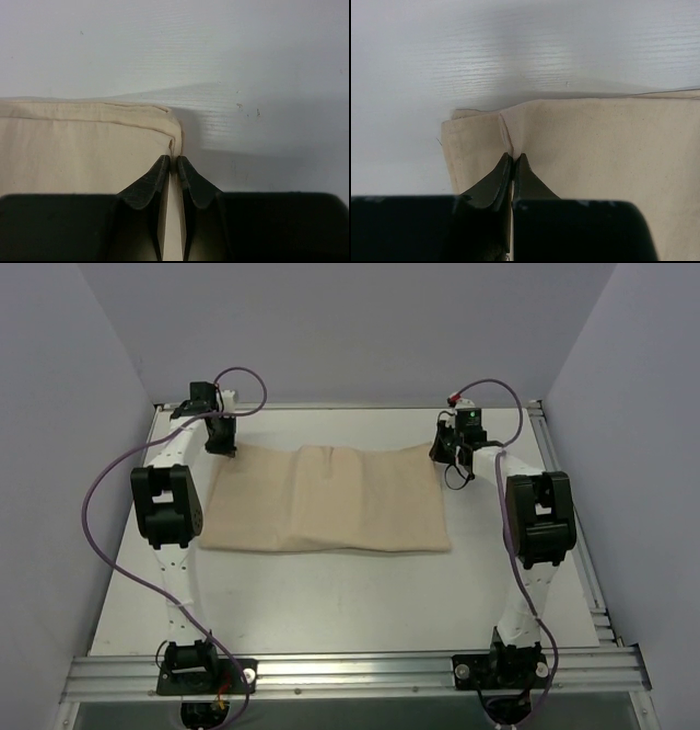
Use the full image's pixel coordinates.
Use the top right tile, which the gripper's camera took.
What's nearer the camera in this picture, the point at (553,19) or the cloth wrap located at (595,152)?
It's the point at (553,19).
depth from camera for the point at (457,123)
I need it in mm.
About 170 millimetres from the camera.
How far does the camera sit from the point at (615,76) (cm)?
About 16.6 centimetres from the camera.
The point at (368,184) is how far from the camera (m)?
The camera is 0.187 metres from the point at (368,184).
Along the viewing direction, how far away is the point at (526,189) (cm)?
8.3 centimetres or so.
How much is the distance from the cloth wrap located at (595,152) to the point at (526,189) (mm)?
About 108 millimetres.
